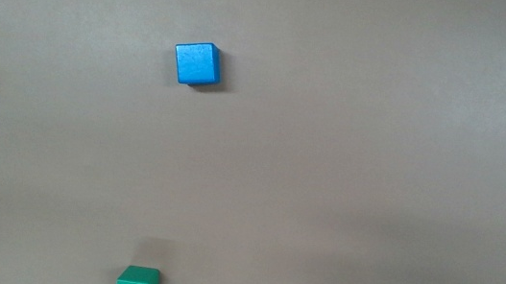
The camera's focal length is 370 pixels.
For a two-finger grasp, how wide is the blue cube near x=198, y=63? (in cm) Roughly 5.5 cm.
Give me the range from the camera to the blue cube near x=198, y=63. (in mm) Roughly 487 mm.
